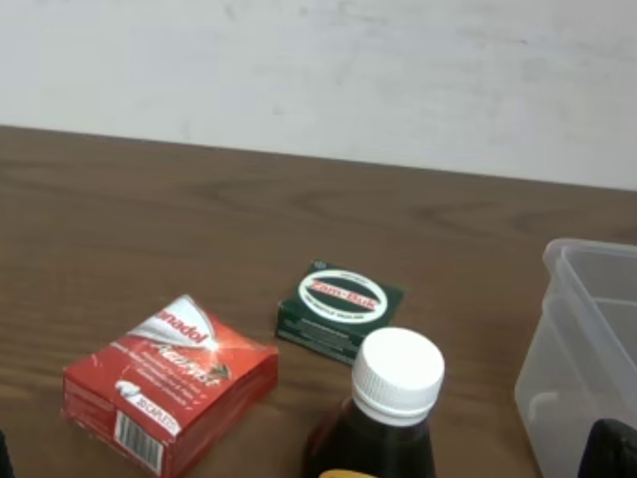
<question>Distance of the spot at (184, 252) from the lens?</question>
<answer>The depth is 44.3 centimetres.</answer>
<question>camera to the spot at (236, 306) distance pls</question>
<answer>Its depth is about 39.8 centimetres.</answer>
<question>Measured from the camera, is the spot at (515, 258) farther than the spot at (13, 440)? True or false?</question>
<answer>True</answer>
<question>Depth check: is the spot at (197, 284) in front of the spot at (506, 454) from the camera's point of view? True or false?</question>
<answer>False</answer>
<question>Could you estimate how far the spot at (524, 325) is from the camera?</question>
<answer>Looks like 43.1 centimetres.</answer>
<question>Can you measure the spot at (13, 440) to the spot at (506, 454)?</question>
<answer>Straight line: 25.2 centimetres.</answer>
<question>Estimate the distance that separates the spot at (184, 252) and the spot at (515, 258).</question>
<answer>Estimated: 27.2 centimetres.</answer>
